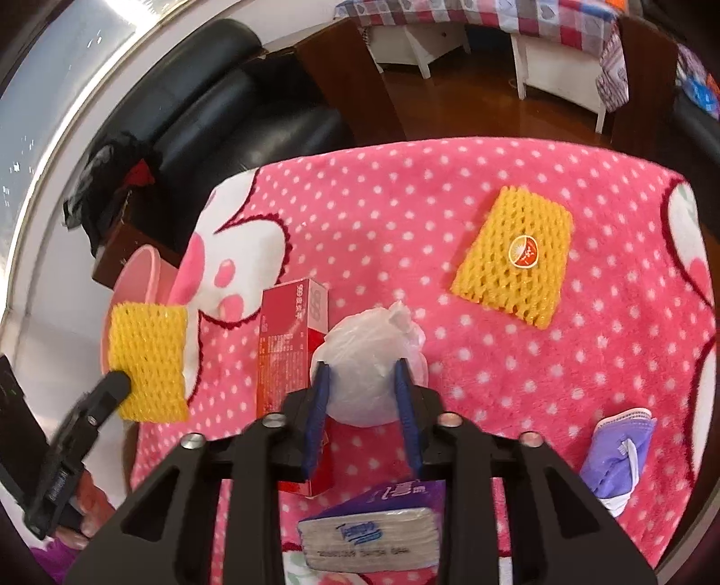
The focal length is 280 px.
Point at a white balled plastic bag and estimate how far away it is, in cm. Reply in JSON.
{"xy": [364, 351], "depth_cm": 12.4}
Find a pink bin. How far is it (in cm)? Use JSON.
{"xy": [144, 274], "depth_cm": 36.9}
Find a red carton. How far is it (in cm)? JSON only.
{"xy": [288, 333], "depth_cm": 16.8}
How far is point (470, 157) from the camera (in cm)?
17.1
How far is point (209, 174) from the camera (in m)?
0.728
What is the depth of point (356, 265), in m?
0.194
